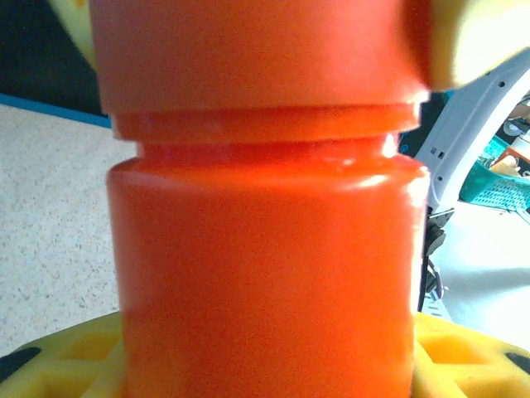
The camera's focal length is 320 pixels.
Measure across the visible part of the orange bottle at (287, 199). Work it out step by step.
Physical size ≈ 5.1 cm
Endpoints: (109, 199), (424, 199)
Apparent size = 424 - 109 = 315 px
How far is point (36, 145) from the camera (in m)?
0.527
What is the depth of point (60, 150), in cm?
53.4
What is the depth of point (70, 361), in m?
0.059
